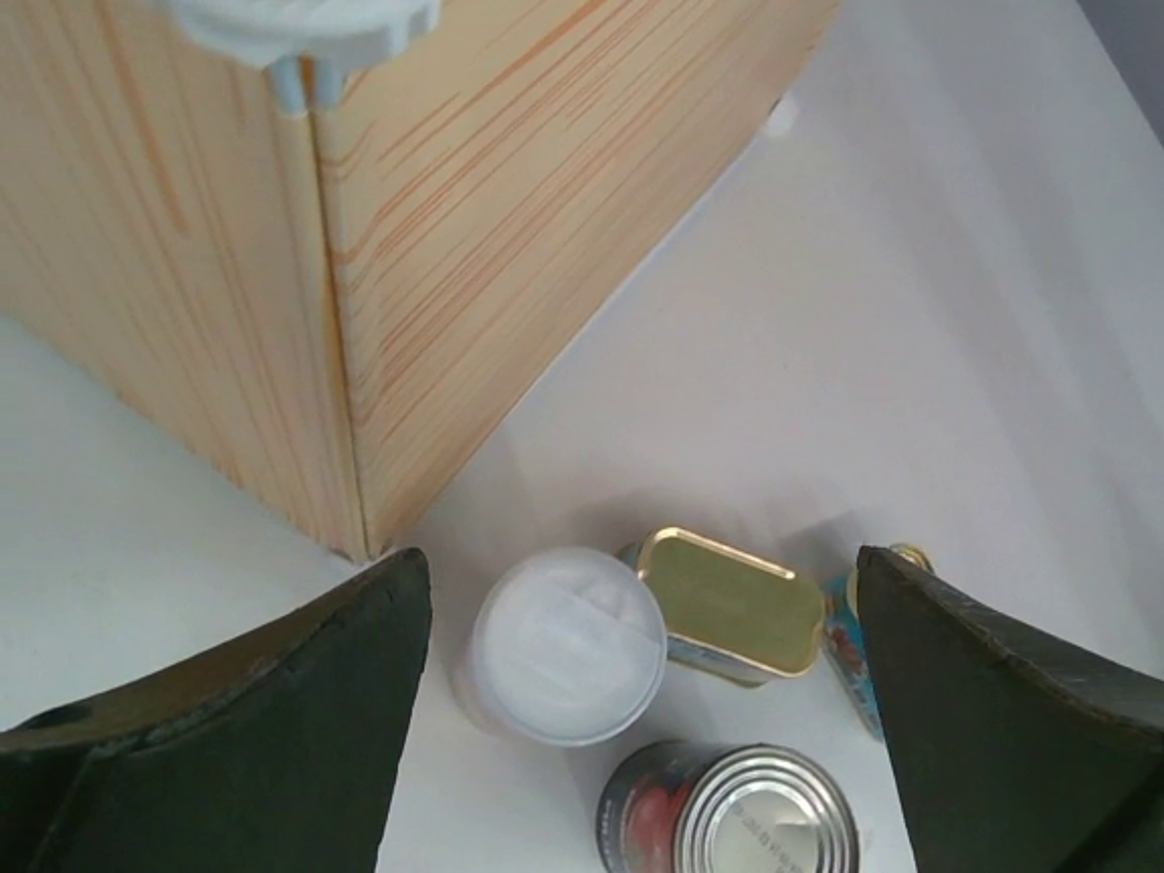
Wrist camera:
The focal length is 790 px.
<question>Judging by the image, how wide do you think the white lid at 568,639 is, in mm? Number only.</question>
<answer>65</answer>
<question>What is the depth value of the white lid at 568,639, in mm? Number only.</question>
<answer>263</answer>
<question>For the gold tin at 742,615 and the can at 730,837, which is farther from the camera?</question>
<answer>gold tin</answer>
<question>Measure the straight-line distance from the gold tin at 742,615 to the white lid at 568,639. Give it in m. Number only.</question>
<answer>0.123</answer>
